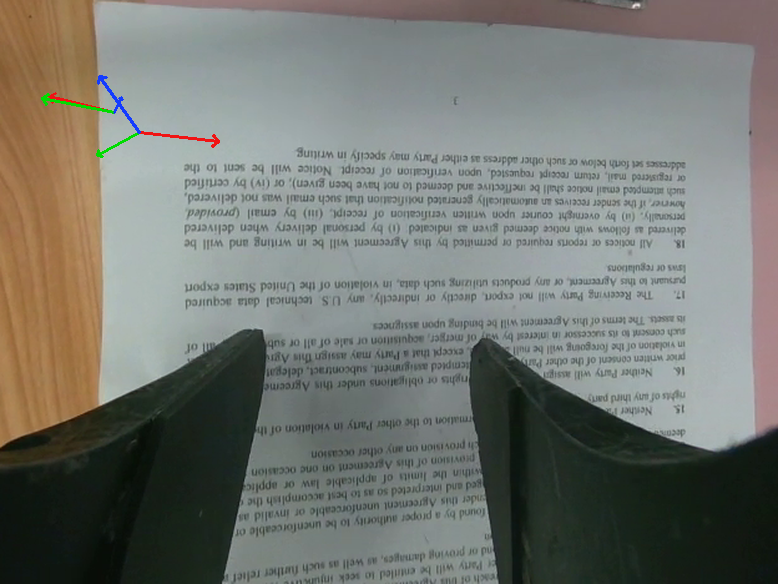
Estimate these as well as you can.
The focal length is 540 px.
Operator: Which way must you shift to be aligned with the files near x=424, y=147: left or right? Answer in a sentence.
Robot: Aligning the TCP with the files near x=424, y=147 requires a shift to the right.
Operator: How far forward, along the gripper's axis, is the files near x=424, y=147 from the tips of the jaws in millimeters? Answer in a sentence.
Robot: The along-axis distance from the fingertips to the files near x=424, y=147 works out to 58 millimetres.
